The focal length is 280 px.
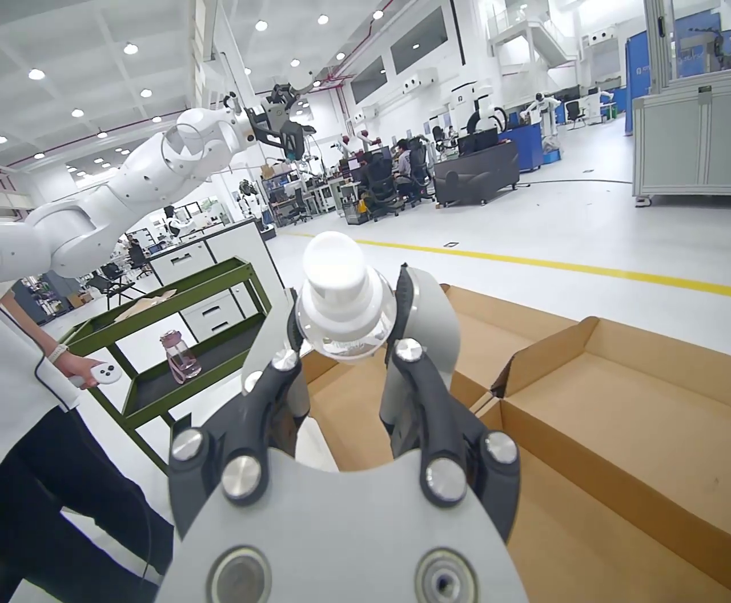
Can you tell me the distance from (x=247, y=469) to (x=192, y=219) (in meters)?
6.27

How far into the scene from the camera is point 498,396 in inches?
13.39

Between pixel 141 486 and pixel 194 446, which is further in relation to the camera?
pixel 141 486

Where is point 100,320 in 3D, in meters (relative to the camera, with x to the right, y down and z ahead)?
(-0.992, 0.111, 1.045)

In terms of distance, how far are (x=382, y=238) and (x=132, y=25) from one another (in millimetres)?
4650

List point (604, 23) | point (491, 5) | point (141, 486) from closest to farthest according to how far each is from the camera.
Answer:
point (141, 486) → point (604, 23) → point (491, 5)

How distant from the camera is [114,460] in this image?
1.43 metres

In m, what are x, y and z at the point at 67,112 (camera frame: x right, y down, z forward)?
(-5.119, -3.258, 4.466)

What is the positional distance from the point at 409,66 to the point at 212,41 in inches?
148.08

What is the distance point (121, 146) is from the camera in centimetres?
571.1

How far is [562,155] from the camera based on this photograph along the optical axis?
3.99m

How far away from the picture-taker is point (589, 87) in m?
4.04

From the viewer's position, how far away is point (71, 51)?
3.34m

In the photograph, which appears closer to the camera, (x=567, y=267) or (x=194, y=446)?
(x=194, y=446)

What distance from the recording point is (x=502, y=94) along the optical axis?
4.33 meters

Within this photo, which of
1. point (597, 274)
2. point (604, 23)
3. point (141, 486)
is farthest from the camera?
point (604, 23)

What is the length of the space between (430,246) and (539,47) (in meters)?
4.14

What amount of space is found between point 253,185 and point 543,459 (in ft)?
21.00

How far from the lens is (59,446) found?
60.0 cm

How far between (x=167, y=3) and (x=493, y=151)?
4.75m

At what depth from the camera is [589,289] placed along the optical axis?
1.36 m

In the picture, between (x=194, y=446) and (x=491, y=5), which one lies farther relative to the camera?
(x=491, y=5)

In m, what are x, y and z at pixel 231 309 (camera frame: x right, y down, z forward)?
(-0.900, 0.130, 2.016)
